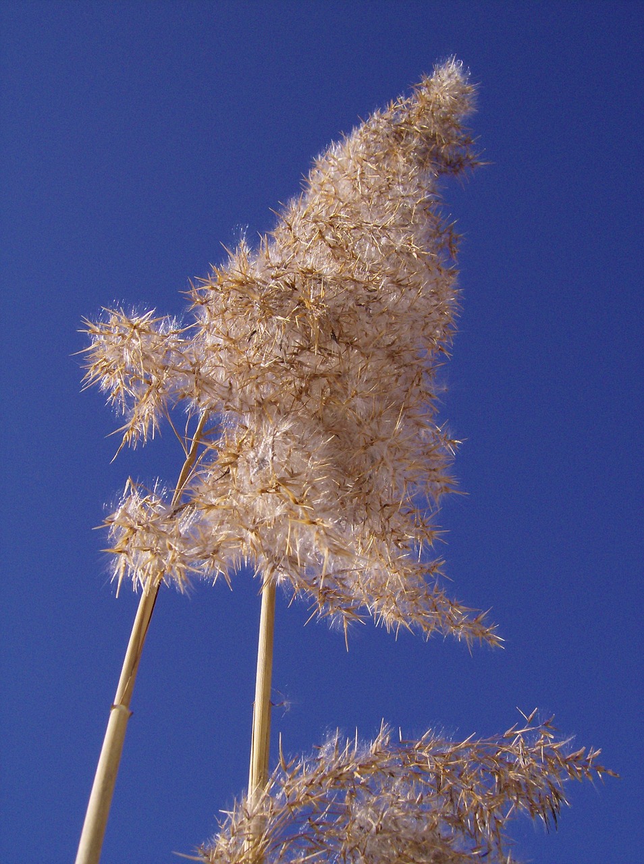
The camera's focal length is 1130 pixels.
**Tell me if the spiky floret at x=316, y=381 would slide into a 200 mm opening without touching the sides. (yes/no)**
yes

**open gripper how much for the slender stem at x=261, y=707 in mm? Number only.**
6

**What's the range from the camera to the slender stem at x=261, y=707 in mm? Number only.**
452

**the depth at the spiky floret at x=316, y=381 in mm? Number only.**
470

